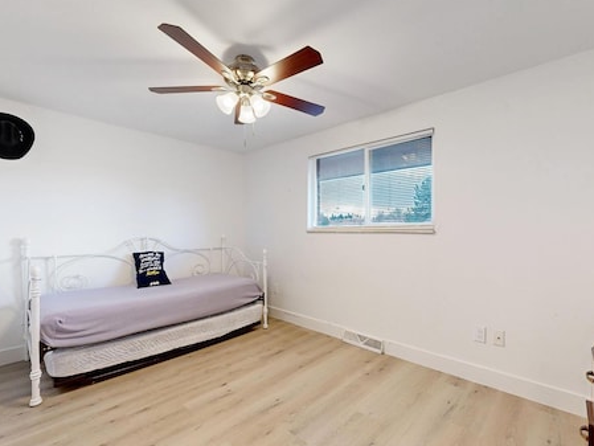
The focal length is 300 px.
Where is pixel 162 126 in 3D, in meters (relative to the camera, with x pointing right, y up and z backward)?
(-1.40, 1.01, -3.32)

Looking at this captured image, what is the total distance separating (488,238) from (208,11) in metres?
2.23

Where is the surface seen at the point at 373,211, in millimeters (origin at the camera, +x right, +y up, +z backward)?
(774, 114, -2969)

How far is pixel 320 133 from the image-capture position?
334 cm

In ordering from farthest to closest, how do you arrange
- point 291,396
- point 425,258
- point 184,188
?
1. point 184,188
2. point 425,258
3. point 291,396

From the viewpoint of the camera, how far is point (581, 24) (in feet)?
4.97

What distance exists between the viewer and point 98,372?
2.35 meters

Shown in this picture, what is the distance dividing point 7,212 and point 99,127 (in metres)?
1.10

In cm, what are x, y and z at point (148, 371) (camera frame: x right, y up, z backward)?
(-117, -119, -249)

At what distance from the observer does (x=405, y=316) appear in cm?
257

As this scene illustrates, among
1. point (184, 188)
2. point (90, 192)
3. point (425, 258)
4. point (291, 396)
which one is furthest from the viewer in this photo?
point (184, 188)

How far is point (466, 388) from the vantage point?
2.06 meters

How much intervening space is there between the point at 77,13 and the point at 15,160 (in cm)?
184

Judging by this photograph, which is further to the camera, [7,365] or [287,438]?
[7,365]

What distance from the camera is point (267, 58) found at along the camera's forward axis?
6.42 feet

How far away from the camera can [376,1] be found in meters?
1.45

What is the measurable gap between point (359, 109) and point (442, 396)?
236 cm

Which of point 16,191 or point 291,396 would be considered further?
point 16,191

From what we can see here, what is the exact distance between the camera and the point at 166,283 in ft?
10.6

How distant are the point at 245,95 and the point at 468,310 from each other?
2195mm

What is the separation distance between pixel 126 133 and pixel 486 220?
140 inches

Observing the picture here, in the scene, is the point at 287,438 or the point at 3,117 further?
the point at 3,117

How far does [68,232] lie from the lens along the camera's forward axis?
304 centimetres
